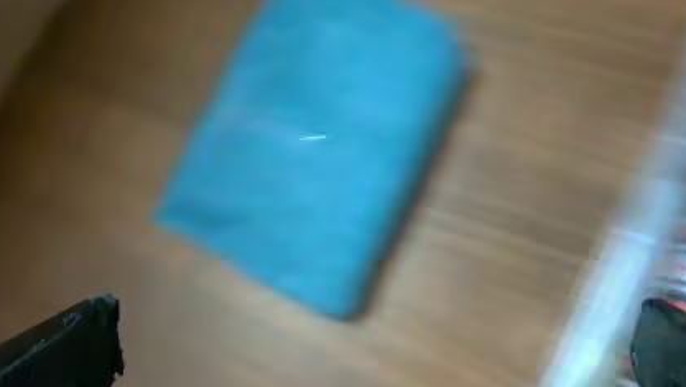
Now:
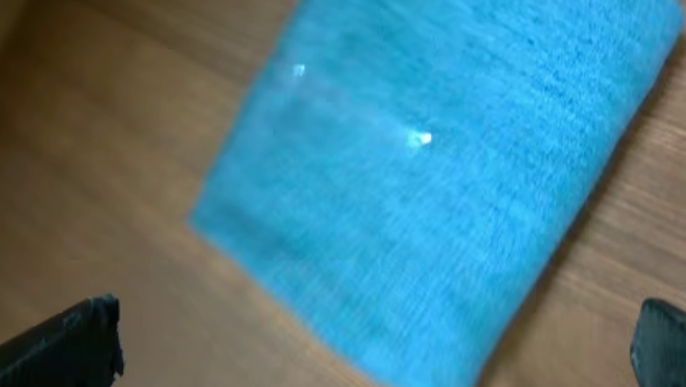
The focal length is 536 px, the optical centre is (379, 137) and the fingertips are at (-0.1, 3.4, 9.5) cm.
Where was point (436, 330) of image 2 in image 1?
[334, 261]
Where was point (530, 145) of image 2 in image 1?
[385, 135]
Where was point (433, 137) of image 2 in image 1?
[323, 137]
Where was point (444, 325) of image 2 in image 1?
[340, 257]
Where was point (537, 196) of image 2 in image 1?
[390, 167]
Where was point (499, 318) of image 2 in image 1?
[374, 247]
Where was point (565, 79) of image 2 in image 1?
[399, 94]
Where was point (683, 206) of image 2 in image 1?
[484, 173]
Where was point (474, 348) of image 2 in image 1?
[361, 270]
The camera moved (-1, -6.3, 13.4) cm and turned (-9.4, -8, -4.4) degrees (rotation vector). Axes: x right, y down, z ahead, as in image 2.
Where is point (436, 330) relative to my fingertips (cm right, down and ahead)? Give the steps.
In image 1: (334, 261)
Lens distortion: small
Without the rotation = (334, 261) rotated by (9.4, 8, 4.4) degrees = (403, 170)
Parallax in y = 170 - 330 = -160 px
Pixels from centre = 170 - 137 = 33 px
Depth = (focal length * move down - pixels from centre * move ahead) / parallax = (536 * (-6.3) - 33 * 13.4) / (-160) = (-3376.8 - 442.2) / (-160) = -3819 / (-160) = 23.9 cm
Right of the camera = (x - centre x) * depth / focal length = (436 - 379) * 23.9 / 536 = 2.5 cm
Down from the camera = (y - centre y) * depth / focal length = (330 - 137) * 23.9 / 536 = 8.6 cm
From the fingertips = (right, down, depth) - fingertips = (2.5, 8.6, 23.9) - (-0.1, 3.4, 9.5) = (2.6, 5.2, 14.4) cm
Between the fingers? no
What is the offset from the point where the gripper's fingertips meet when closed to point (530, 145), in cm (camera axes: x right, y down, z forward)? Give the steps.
In image 1: (385, 135)
Lens distortion: small
Without the rotation = (385, 135) rotated by (9.4, 8, 4.4) degrees = (465, 49)
Parallax in y = 49 - 145 = -96 px
Pixels from centre = 49 - 137 = -88 px
Depth = (focal length * move down - pixels from centre * move ahead) / parallax = (536 * (-6.3) - (-88) * 13.4) / (-96) = (-3376.8 - (-1179.2)) / (-96) = -2197.6 / (-96) = 22.9 cm
Right of the camera = (x - centre x) * depth / focal length = (530 - 379) * 22.9 / 536 = 6.5 cm
Down from the camera = (y - centre y) * depth / focal length = (145 - 137) * 22.9 / 536 = 0.3 cm
From the fingertips = (right, down, depth) - fingertips = (6.5, 0.3, 22.9) - (-0.1, 3.4, 9.5) = (6.6, -3.1, 13.4) cm
Between the fingers? no
